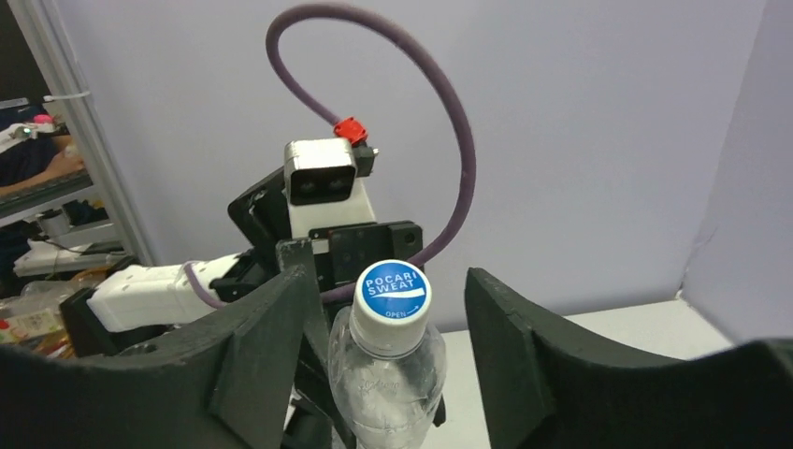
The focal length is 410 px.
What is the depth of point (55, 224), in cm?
71.4
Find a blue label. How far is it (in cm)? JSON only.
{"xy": [395, 287], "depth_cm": 15.6}
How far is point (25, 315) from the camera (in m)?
0.797
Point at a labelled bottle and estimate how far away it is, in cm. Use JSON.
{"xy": [386, 374], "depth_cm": 17.2}
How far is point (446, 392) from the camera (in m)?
0.710
